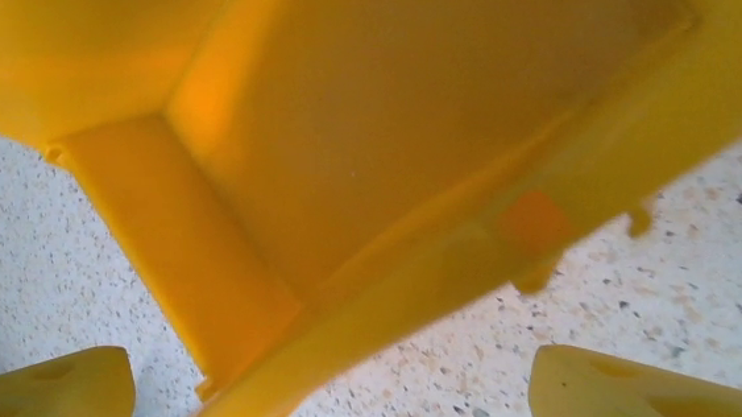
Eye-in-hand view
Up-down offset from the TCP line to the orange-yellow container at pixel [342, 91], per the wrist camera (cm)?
up 2.7 centimetres

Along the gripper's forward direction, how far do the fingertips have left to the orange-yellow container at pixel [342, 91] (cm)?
8.5 centimetres

